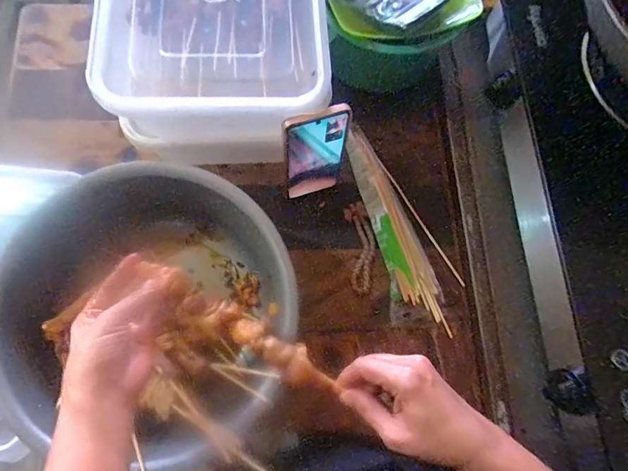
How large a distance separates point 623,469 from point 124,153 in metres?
0.73

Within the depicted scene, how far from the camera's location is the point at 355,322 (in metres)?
0.56

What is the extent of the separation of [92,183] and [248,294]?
0.778 ft

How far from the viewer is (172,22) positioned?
0.50 m

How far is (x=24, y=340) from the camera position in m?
0.43

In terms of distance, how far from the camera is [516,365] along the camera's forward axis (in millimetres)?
532

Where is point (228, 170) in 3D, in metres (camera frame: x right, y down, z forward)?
(-0.125, -0.095, 0.600)

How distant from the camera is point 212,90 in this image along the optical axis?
0.52m

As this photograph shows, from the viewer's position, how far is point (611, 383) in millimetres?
476

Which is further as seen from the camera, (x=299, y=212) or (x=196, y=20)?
(x=299, y=212)

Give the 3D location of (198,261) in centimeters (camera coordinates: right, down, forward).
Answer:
(-15.5, 3.4, 54.7)

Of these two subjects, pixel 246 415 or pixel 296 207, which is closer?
pixel 246 415

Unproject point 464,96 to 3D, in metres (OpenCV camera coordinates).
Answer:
(0.227, -0.211, 0.649)

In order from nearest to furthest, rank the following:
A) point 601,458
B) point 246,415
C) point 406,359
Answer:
point 406,359, point 246,415, point 601,458

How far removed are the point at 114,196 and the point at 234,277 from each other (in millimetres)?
185

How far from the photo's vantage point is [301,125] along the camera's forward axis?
448mm

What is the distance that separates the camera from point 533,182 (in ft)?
1.84

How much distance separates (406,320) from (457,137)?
287 millimetres

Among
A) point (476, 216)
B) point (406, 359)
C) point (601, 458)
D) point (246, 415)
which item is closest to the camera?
point (406, 359)

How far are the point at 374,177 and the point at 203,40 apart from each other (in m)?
0.27

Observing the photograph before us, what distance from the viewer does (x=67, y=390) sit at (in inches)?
11.96

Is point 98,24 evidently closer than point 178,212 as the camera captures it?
Yes

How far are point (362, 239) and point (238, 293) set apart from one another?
0.612 feet
